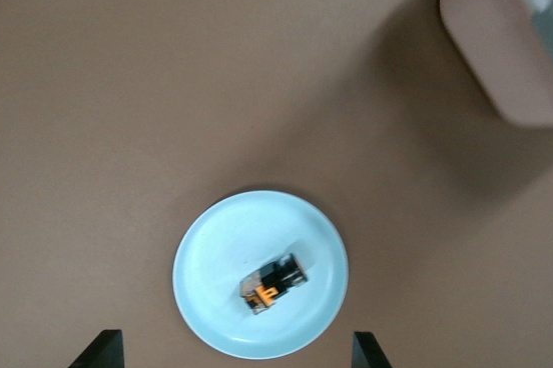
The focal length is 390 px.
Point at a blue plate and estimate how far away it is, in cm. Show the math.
Position in the image: (251, 227)
Edges: (173, 275), (347, 275)
Span in pixels = 347 − 173 = 174 px
Physical span ≈ 18.7 cm
Distance from the camera = focal length × physical span ÷ span in pixels = 390 × 18.7 ÷ 174 = 41.9 cm
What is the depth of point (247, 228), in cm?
41.5
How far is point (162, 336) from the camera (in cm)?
42.8
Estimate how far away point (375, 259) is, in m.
0.44
